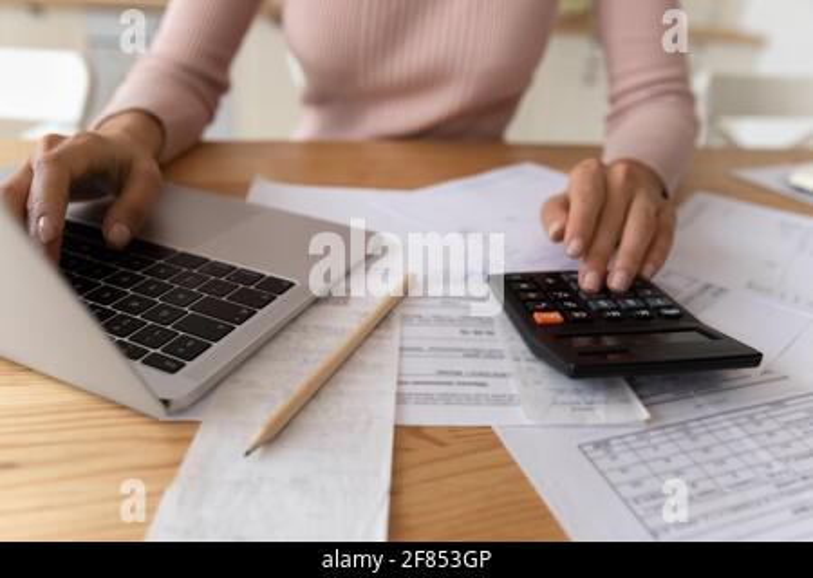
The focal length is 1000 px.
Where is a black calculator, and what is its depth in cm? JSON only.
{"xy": [613, 329], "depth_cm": 62.2}
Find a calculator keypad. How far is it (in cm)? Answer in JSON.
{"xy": [584, 306], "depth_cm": 64.7}
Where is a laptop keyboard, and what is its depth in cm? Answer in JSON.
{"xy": [161, 297], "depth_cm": 63.0}
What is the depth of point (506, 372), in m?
0.614
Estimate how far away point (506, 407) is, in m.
0.587
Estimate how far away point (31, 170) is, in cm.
66.8
